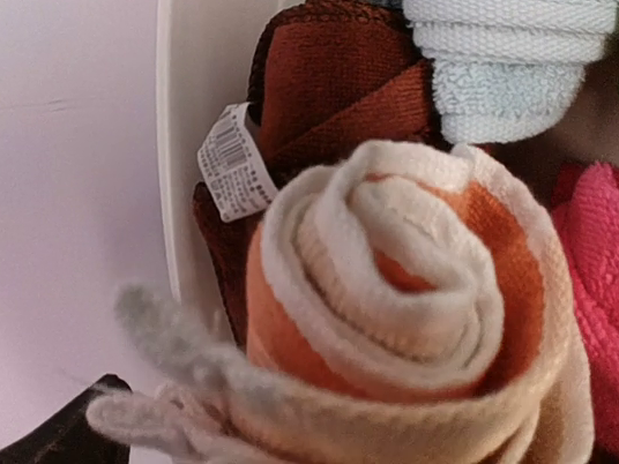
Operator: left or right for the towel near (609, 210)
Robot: right
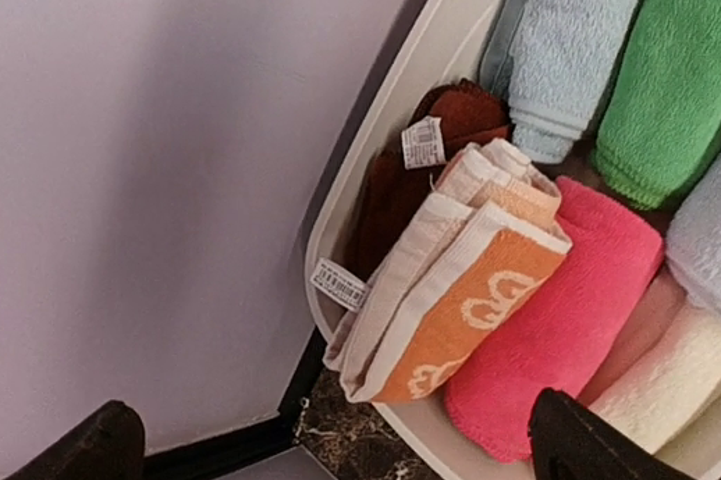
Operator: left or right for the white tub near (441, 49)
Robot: right
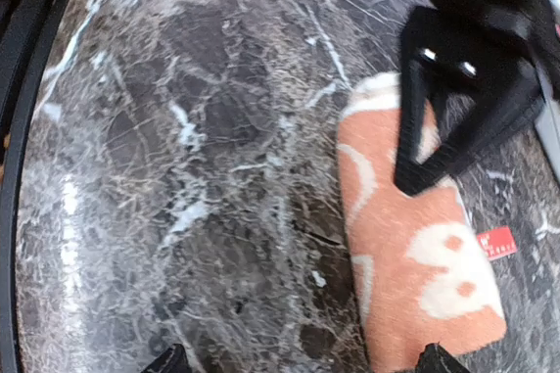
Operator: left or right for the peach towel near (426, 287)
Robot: right
